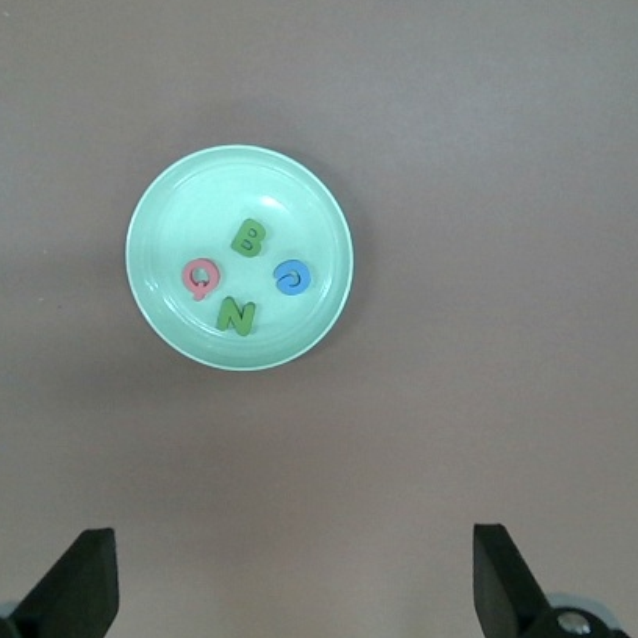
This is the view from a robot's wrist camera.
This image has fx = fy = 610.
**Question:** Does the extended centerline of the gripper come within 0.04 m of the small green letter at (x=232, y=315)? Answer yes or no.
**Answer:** no

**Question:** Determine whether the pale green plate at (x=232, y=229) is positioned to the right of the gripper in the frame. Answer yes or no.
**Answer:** no

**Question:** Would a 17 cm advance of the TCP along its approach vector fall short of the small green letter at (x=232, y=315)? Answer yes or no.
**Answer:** yes

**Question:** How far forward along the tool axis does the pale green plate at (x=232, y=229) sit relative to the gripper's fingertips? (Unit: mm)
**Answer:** about 394 mm

